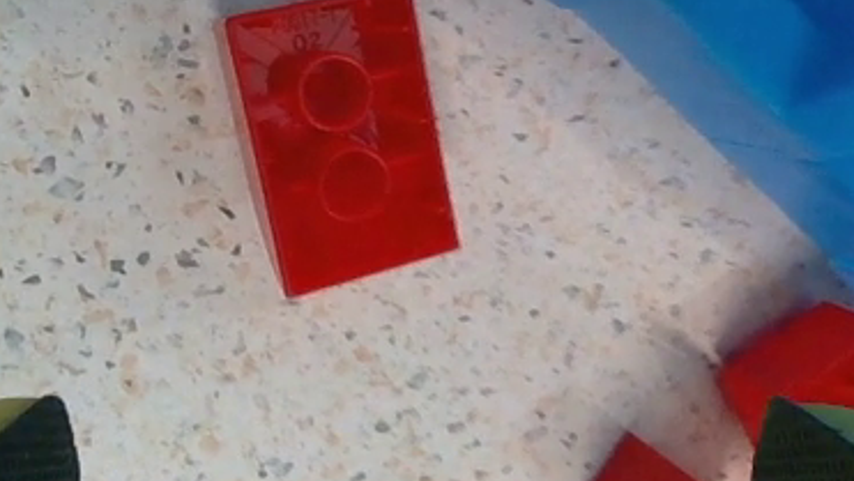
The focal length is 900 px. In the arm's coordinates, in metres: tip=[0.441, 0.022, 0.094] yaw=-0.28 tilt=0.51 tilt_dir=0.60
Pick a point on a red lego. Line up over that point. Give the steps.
Red lego: pixel (339, 139)
Spot straight below the gripper: (294, 292)
Error right in the picture ≈ 0.007 m
Error up in the picture ≈ 0.026 m
Picture right, in the arm's axes = (cos(yaw), sin(yaw)) = (cos(-0.28), sin(-0.28)) = (0.961, -0.276)
Picture up, in the arm's axes = (-sin(yaw), cos(yaw)) = (0.276, 0.961)
Move = error right × picture right + error up × picture up = 0.007 × (0.961, -0.276) + 0.026 × (0.276, 0.961) = (0.014, 0.023) m
Target = tip + move = (0.441, 0.022) + (0.014, 0.023) = (0.455, 0.045) m
Length of the move = √(0.014² + 0.023²) = 0.027 m
Lined up already (within 0.02 m)? 0.027 ≥ 0.02, so no
